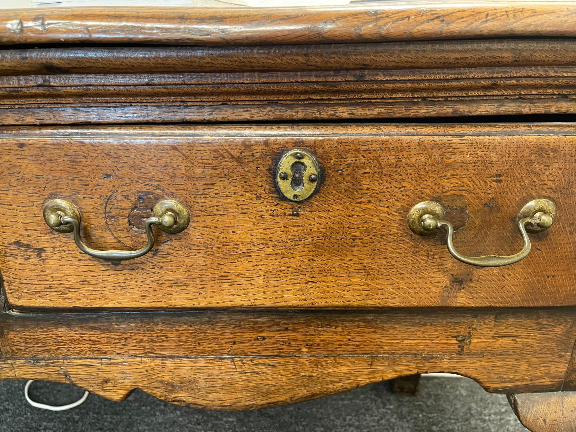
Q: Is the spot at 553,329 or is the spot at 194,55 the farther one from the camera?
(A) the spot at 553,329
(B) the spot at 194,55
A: A
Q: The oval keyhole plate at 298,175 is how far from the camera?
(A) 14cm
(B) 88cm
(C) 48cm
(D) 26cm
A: C
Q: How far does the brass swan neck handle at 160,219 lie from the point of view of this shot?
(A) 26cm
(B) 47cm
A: B
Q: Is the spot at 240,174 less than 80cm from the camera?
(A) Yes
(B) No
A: A
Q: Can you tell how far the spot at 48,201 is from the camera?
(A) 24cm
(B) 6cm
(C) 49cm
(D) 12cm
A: C
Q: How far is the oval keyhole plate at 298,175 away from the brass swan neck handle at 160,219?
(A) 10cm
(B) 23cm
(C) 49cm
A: A
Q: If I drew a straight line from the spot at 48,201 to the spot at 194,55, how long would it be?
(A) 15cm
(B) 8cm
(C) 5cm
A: A
